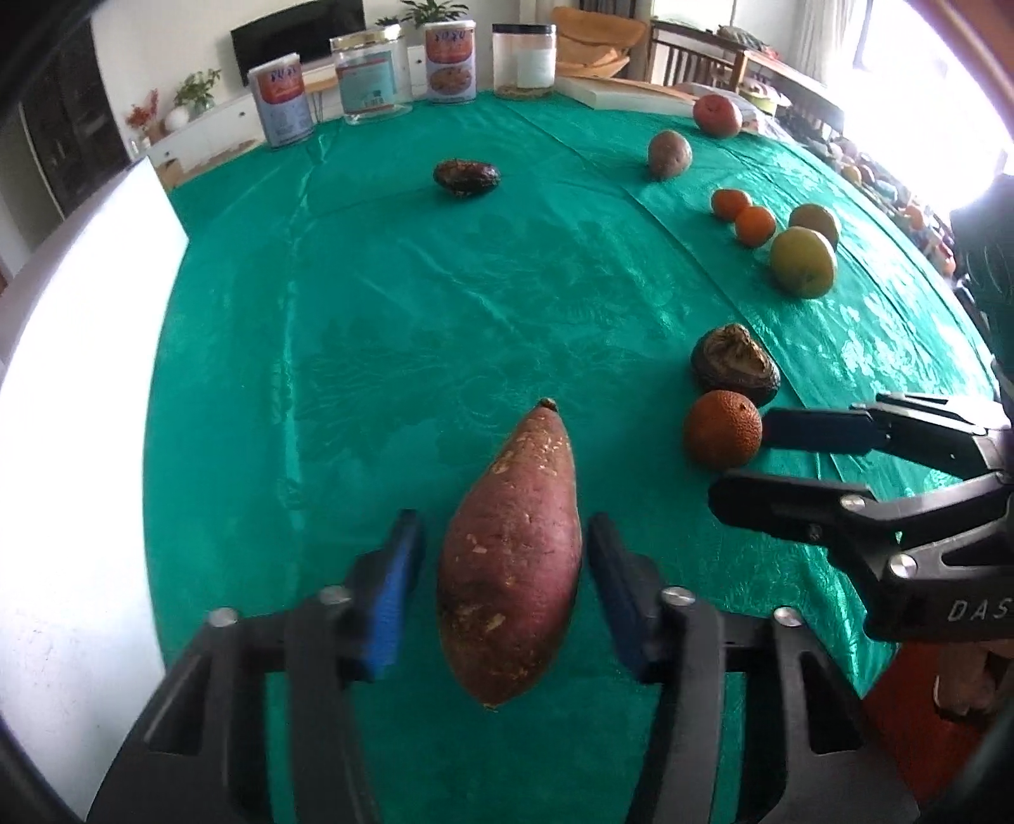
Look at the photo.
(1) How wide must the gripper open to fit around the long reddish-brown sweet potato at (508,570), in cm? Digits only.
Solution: 3.6
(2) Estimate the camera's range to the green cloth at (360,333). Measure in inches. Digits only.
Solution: 6.9
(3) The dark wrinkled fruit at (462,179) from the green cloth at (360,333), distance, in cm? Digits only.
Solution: 12.9
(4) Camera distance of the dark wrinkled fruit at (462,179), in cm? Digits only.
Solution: 21.8
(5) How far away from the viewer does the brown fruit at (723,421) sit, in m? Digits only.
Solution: 0.125
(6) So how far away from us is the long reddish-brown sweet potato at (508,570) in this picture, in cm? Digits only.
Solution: 8.7
